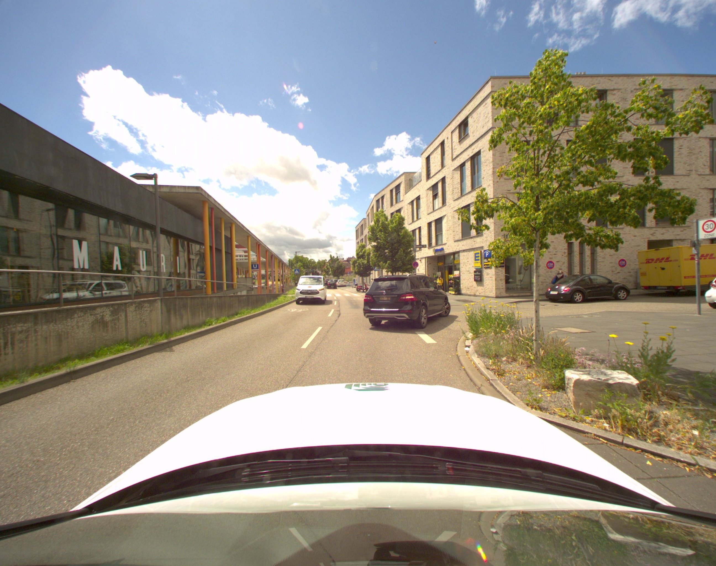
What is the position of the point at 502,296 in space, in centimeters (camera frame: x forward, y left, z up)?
(1779, -923, -99)

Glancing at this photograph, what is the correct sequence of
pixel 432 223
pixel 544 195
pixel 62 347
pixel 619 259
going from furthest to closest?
pixel 432 223, pixel 619 259, pixel 62 347, pixel 544 195

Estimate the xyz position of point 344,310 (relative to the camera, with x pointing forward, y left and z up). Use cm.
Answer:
(1448, 101, -154)

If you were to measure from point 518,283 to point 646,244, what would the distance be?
36.4 feet

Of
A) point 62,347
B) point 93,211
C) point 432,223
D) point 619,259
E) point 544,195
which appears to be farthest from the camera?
point 432,223

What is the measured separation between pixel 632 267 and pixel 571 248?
4305mm

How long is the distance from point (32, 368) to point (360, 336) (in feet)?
20.4

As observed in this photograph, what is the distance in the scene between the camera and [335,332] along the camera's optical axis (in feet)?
26.6

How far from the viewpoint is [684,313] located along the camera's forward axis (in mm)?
8817

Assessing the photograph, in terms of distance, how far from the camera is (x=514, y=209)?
4.24m

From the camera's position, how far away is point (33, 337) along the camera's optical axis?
451 centimetres

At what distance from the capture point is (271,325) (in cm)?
935

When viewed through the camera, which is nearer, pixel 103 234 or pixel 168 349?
pixel 168 349

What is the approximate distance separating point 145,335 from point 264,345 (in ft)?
9.91

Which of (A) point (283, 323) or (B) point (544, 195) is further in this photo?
(A) point (283, 323)

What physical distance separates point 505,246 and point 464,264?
1666cm

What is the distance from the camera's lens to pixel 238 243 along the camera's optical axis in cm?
3188

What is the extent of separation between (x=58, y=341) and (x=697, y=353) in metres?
11.2

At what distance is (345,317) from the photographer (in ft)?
37.3

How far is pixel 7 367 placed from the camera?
418 centimetres

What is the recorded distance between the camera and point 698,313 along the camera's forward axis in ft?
27.7

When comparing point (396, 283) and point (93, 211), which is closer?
point (396, 283)

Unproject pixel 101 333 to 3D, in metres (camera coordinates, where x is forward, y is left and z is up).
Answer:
(5.61, 5.48, -1.09)
